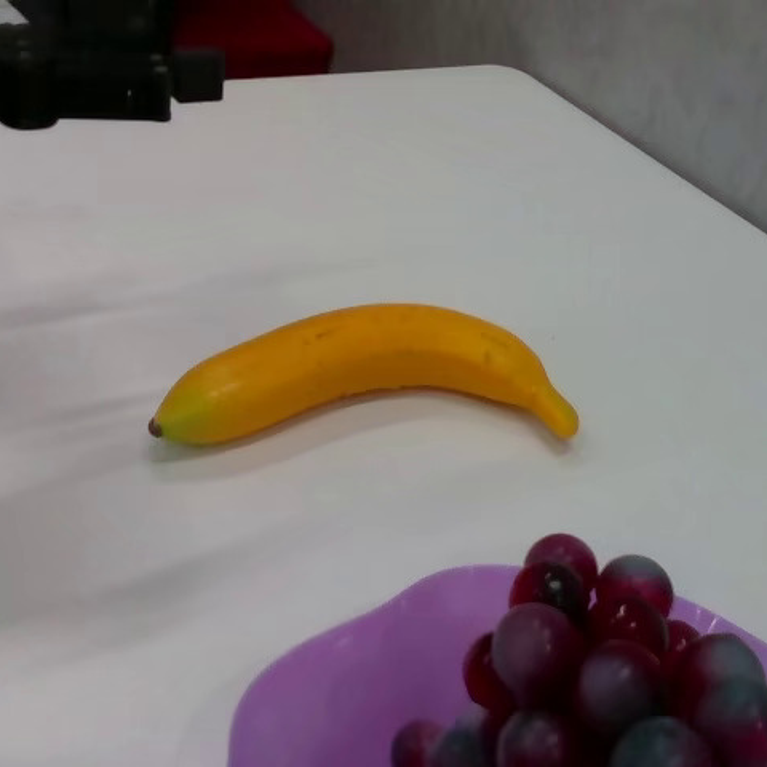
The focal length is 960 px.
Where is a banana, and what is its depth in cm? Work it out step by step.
Position in the image: (360, 366)
Edges: (182, 377), (546, 371)
Size in pixels = √((546 − 182)² + (377 − 371)²) = 364 px
True size ≈ 17.2 cm
Distance from the camera = focal length × true size ÷ size in pixels = 960 × 17.2 ÷ 364 = 45.4 cm
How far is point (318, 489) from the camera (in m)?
0.427
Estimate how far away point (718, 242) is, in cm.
67.6
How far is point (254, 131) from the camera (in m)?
0.693
